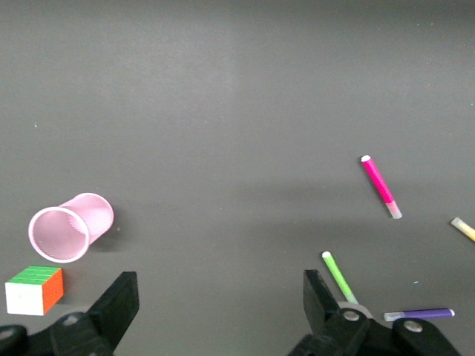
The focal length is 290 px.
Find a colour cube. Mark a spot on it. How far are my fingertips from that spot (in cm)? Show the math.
Where the fingertips would meet: pixel (221, 289), depth ≈ 16.4 cm
Colour cube: pixel (33, 291), depth ≈ 48.6 cm
Ahead = object depth - fingertip depth = 48.6 - 16.4 = 32.2 cm
Right of the fingertips ≈ -34.1 cm
Down from the fingertips ≈ 12.5 cm
Distance = √(ahead² + right² + down²) = √(32.2² + (-34.1)² + 12.5²) = 48.5 cm
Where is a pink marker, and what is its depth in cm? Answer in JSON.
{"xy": [381, 187], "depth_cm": 50.3}
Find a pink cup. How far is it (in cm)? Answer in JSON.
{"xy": [70, 227], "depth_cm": 50.1}
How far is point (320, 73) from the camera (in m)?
0.472
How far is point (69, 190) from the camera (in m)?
0.512
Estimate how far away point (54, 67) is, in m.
0.468
